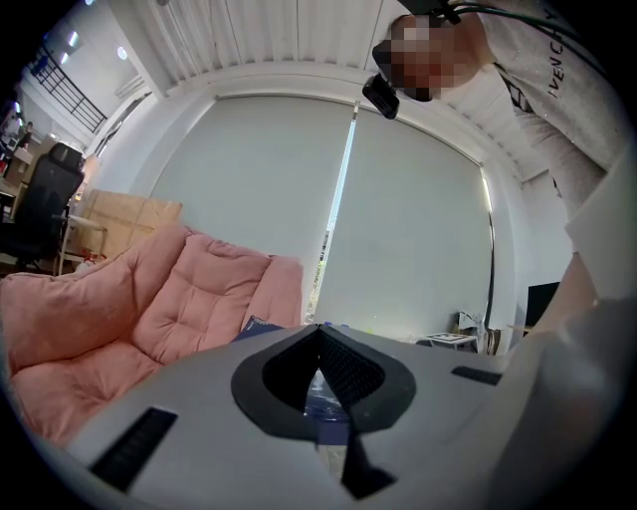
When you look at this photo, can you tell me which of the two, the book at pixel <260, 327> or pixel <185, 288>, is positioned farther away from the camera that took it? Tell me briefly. For the book at pixel <260, 327> versus pixel <185, 288>, the deeper object is pixel <185, 288>.
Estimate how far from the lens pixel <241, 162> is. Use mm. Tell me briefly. The camera is separated from pixel <241, 162> by 972mm.
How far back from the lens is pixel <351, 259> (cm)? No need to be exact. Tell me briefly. From the lens, pixel <351, 259> is about 87cm away.
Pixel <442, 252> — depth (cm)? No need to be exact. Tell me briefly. The distance from the camera to pixel <442, 252> is 92cm.
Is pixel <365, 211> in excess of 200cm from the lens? nope
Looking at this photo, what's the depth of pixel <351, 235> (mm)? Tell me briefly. The range from the camera to pixel <351, 235> is 892mm.
